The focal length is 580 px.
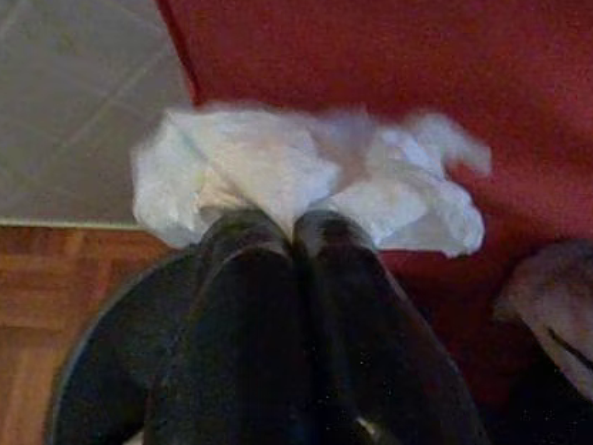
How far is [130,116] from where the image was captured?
503 millimetres

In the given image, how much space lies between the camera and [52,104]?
491 mm

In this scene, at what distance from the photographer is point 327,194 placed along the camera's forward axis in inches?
4.09

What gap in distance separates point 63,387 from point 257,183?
339 mm

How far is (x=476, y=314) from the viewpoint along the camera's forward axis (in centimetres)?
46.7

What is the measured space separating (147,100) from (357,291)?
450mm

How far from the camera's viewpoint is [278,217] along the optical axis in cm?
9.4

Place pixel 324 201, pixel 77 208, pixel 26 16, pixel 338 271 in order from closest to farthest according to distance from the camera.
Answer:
1. pixel 338 271
2. pixel 324 201
3. pixel 26 16
4. pixel 77 208

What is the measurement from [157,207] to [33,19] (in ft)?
1.154

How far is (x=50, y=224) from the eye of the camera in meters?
0.740

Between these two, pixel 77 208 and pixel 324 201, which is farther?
pixel 77 208

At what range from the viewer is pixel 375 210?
114 millimetres

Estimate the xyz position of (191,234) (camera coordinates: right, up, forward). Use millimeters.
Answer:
(-21, -2, 115)

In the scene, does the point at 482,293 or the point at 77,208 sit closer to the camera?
the point at 482,293

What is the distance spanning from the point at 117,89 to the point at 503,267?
1.091 ft

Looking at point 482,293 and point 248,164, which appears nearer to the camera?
point 248,164

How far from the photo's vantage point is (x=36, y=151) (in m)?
0.564

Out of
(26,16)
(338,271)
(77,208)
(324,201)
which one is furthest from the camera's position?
(77,208)

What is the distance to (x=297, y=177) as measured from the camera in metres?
0.103

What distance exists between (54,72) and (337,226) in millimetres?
438

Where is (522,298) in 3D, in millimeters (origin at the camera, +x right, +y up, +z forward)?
(153, -52, 394)

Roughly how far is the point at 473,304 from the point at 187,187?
381mm

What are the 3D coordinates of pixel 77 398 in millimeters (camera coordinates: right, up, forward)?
(-153, -123, 398)
